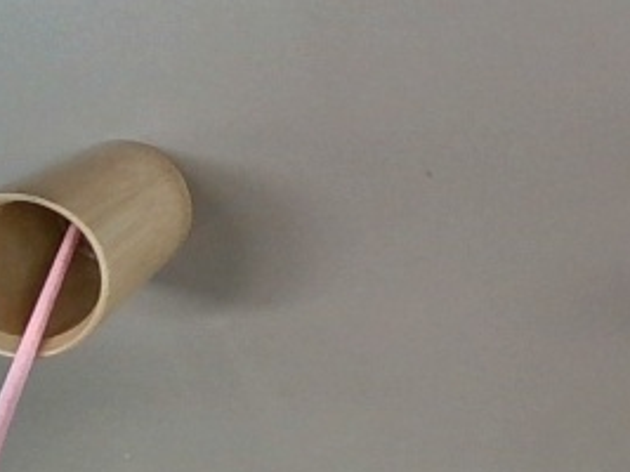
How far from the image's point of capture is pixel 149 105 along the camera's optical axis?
1.756 feet

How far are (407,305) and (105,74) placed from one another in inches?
8.54

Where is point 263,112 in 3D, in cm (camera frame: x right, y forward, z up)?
(-2.8, 52.5, 7.0)

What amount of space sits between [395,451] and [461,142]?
199 mm

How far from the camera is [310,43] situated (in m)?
0.51

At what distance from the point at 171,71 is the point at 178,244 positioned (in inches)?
3.82

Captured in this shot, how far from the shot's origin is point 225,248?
0.55 metres

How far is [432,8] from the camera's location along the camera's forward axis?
491mm

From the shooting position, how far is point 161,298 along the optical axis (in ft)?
1.86

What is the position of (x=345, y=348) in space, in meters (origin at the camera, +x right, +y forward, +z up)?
(0.020, 0.558, -0.067)

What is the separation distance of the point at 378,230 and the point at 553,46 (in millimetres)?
145

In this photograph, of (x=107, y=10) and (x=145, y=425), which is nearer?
(x=107, y=10)

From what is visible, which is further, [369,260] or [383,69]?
[369,260]

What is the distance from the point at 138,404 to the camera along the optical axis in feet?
1.94

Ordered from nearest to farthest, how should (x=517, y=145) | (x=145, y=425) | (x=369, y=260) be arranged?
1. (x=517, y=145)
2. (x=369, y=260)
3. (x=145, y=425)

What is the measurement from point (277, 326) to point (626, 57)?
25.8 cm

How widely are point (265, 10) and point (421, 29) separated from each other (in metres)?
0.09

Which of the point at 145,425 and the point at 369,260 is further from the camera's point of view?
the point at 145,425

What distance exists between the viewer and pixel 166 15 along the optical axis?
20.41 inches

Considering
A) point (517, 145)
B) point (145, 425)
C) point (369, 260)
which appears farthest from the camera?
point (145, 425)

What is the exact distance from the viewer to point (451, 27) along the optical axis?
492 millimetres

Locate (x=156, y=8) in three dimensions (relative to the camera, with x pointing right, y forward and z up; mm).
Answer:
(-86, 518, 126)

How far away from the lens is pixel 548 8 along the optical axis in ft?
1.57
